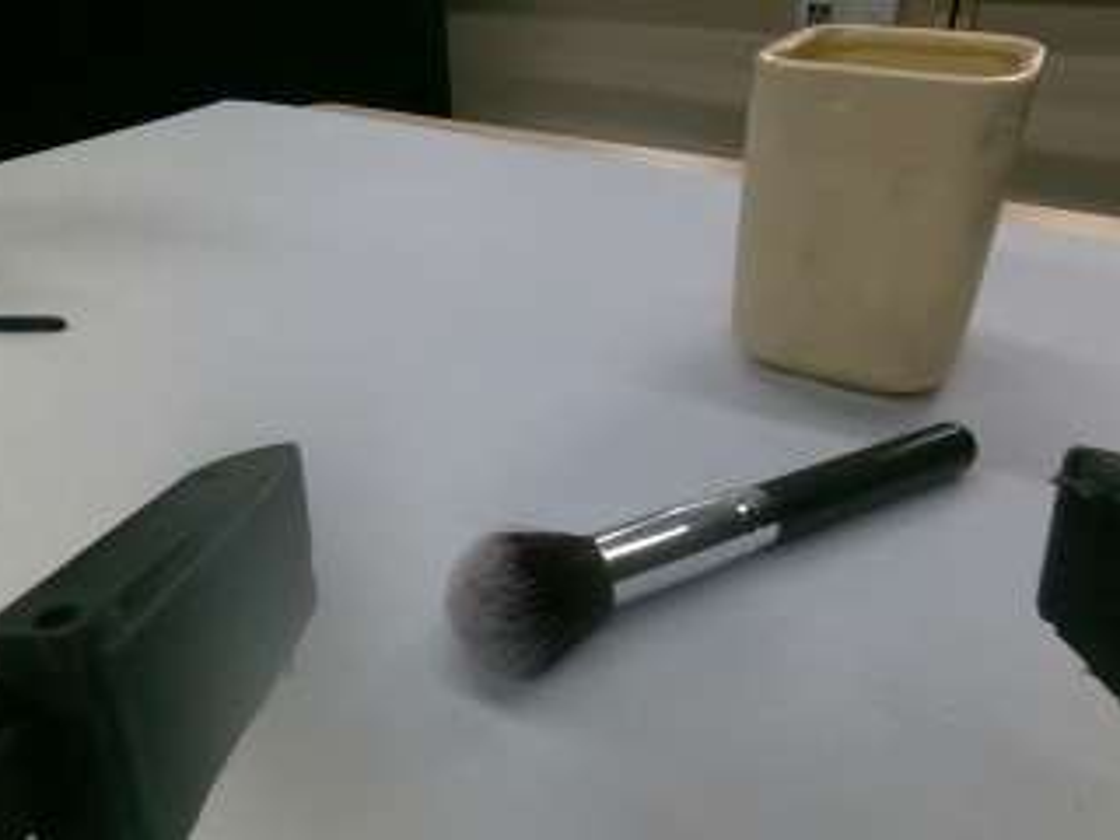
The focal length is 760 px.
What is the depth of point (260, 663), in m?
0.078
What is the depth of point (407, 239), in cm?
39.9
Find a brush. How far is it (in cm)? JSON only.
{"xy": [540, 586], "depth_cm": 17.7}
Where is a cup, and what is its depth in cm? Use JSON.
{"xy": [887, 103], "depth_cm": 21.8}
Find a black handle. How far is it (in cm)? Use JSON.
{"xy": [831, 491], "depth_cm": 21.5}
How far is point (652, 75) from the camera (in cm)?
152.4
